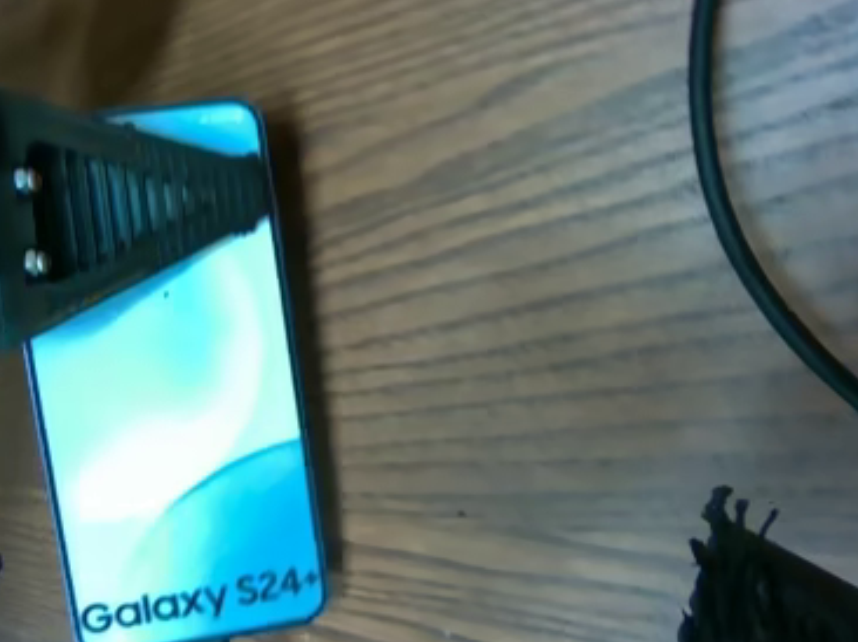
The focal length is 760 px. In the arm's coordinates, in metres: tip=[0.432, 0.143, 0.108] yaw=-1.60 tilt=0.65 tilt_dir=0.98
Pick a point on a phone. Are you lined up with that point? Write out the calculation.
Phone: pixel (162, 373)
Spot straight below the gripper: (588, 386)
Offset right in the picture ≈ -0.114 m
Offset up in the picture ≈ -0.005 m
Picture right, in the arm's axes = (cos(yaw), sin(yaw)) = (cos(-1.60), sin(-1.60)) = (-0.029, -1.000)
Picture up, in the arm's axes = (-sin(yaw), cos(yaw)) = (1.000, -0.029)
Move = offset right * picture right + offset up * picture up = -0.114 * (-0.029, -1.000) + (-0.005) * (1.000, -0.029) = (-0.002, 0.114) m
Goal = tip + move = (0.432, 0.143) + (-0.002, 0.114) = (0.430, 0.257) m
Length of the move = sqrt((-0.002)^2 + 0.114^2) = 0.114 m
Lined up (within 0.02 m)? 0.114 >= 0.02, so no
